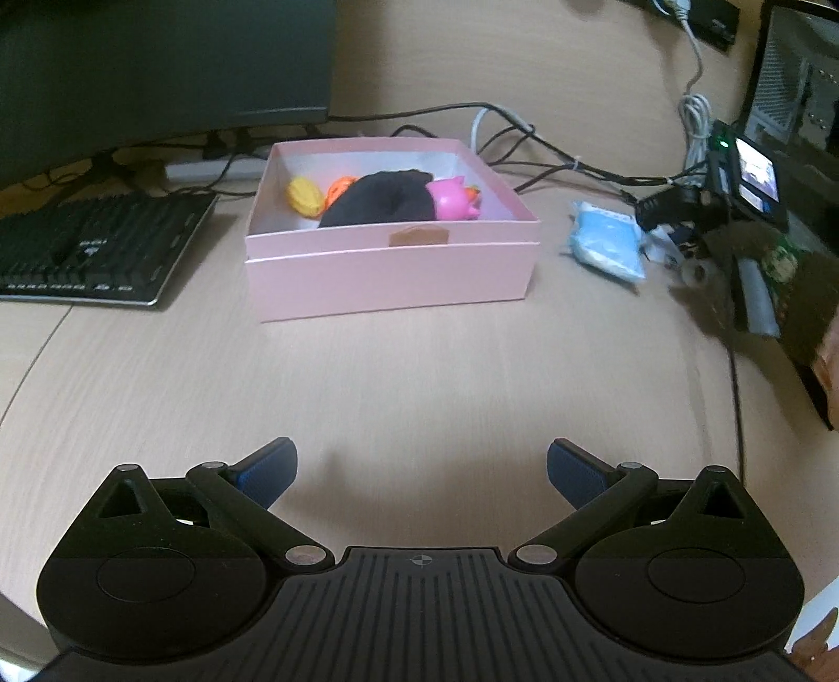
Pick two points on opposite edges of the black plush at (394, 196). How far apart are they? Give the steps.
Actual span ≈ 6.5 cm
Endpoints: (335, 200), (430, 194)
Span in the image = √((430 − 335)² + (200 − 194)²) = 95 px
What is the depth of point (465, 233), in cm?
24.2
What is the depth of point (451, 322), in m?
0.27
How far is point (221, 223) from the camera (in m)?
0.34
